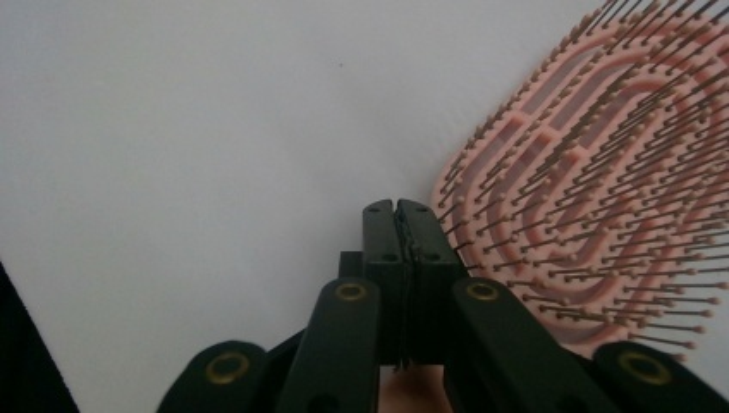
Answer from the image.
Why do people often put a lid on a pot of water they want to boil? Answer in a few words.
To trap heat and boil faster
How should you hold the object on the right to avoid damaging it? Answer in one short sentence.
Grip it by its solid frame or handle so the thin bristles don't get bent.
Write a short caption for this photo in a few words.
Black gripper beside a pink hairbrush
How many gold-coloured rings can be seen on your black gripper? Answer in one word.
Four
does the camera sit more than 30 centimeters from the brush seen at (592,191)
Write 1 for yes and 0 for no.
0
